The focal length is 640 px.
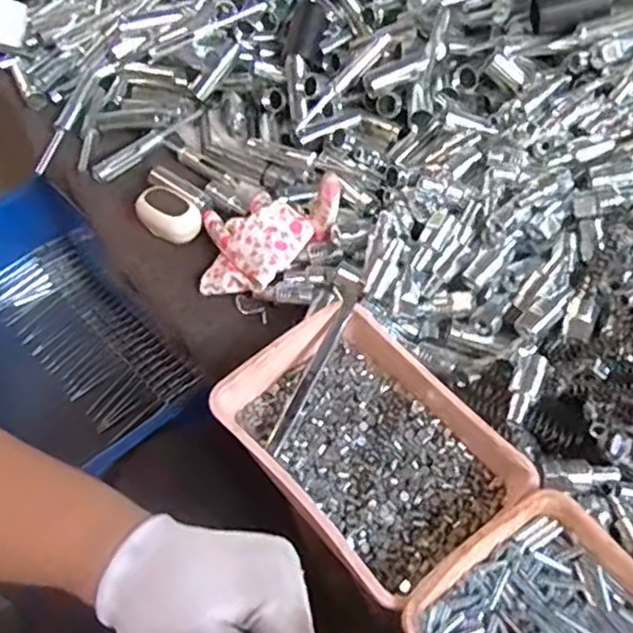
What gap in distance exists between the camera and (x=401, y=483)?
0.457m

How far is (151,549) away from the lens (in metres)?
0.300

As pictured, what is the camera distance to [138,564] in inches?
11.59

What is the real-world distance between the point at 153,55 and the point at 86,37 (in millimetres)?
117

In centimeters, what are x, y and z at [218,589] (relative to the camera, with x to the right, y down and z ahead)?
(-4.2, 11.8, 27.7)

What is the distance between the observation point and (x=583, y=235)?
1.631 feet

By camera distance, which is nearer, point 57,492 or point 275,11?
point 57,492

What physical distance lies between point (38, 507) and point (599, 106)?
516 millimetres

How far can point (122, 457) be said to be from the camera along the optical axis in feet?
2.087

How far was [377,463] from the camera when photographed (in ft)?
1.534

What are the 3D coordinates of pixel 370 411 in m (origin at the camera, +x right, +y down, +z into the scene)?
(0.041, 0.073, 0.490)

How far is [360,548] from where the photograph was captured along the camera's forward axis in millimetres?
426

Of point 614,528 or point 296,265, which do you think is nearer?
point 614,528

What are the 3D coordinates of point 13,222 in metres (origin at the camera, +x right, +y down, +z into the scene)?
(-0.395, -0.123, 0.836)

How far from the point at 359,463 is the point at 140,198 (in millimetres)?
321

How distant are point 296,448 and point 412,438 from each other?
0.087m

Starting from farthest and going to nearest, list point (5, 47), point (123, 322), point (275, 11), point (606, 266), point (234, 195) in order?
1. point (123, 322)
2. point (5, 47)
3. point (275, 11)
4. point (234, 195)
5. point (606, 266)

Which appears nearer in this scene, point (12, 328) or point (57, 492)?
point (57, 492)

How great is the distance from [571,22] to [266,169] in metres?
0.306

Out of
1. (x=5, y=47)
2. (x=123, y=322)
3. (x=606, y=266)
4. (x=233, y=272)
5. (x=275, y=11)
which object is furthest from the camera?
(x=123, y=322)

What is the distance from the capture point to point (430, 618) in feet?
1.258

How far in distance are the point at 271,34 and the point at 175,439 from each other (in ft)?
1.461

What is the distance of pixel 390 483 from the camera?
45.8 cm
